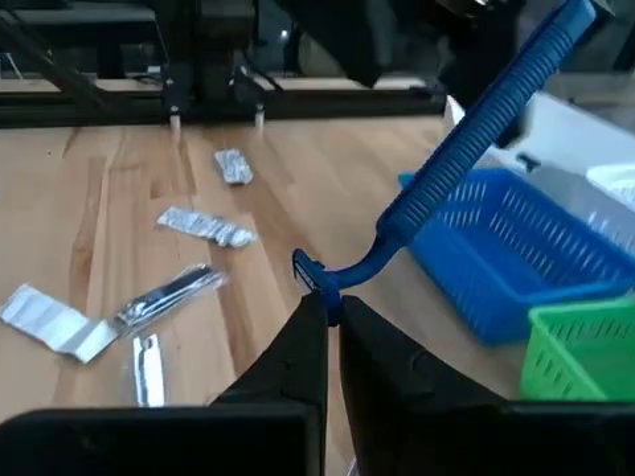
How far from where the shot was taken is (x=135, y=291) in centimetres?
29.6

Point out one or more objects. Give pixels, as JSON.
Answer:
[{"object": "thin blue razor", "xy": [459, 147]}, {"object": "handle", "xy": [525, 65]}]

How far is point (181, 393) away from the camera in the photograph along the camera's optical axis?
23.7 cm

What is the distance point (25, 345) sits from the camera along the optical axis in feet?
0.813

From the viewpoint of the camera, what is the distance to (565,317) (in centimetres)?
24.6

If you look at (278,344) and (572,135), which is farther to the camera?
(572,135)

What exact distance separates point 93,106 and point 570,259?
520mm

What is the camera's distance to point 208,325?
0.280m

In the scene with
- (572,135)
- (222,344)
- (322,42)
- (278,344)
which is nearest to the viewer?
(278,344)

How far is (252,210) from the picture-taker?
1.301ft

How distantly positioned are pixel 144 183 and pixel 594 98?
426.3 centimetres

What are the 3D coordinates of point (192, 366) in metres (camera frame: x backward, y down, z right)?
(-0.252, 0.077, -0.075)

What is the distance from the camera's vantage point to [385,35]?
0.135m

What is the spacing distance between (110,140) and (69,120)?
67 millimetres

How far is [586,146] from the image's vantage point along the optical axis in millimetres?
466

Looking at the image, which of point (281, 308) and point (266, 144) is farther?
point (266, 144)

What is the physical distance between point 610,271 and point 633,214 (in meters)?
0.041

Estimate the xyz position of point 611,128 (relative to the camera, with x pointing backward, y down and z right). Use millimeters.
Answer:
(-439, -109, 293)
